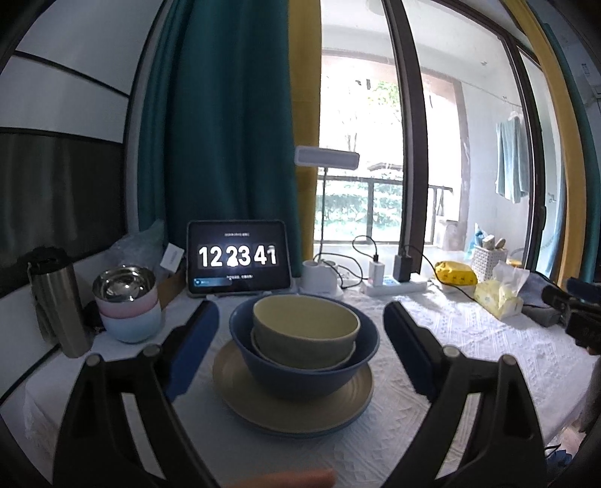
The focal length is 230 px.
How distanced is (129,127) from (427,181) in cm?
90.4

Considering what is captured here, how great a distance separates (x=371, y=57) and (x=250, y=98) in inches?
33.97

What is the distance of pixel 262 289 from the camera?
20.76 inches

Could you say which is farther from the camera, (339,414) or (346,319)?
(346,319)

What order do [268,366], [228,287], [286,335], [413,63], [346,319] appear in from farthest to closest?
1. [413,63]
2. [228,287]
3. [346,319]
4. [286,335]
5. [268,366]

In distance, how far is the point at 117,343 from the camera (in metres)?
0.276

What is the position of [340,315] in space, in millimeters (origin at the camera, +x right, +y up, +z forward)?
(52, -92, 274)

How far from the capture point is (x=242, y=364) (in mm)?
256

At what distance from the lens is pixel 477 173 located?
1.801m

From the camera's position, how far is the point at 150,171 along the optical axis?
48.9 centimetres

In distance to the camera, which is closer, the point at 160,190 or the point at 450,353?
the point at 450,353

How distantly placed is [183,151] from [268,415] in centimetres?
59.2

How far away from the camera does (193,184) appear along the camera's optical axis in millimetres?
543

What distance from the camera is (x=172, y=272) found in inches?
16.73

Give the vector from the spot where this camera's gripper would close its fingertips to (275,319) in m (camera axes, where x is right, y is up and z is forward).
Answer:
(-0.027, -0.058, 0.134)

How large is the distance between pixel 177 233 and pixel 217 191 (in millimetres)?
176

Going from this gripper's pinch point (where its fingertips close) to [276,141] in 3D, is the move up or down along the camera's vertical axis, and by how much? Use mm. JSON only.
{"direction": "up", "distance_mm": 274}

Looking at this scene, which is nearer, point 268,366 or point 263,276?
point 268,366

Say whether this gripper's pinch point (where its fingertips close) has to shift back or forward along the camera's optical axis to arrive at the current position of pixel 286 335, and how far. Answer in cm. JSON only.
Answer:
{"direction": "forward", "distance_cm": 6.3}

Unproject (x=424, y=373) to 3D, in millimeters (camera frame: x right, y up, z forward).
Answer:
(49, -51, 69)

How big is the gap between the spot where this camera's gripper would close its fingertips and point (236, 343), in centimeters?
10.7

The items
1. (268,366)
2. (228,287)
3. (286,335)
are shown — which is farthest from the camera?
(228,287)

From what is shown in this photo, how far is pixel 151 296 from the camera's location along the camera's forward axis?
29.9cm

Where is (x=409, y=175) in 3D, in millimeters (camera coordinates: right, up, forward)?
(366, 221, 679)

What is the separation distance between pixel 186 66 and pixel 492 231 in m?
2.833

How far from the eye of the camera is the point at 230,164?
0.547 metres

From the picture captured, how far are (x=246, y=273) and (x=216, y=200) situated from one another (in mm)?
202
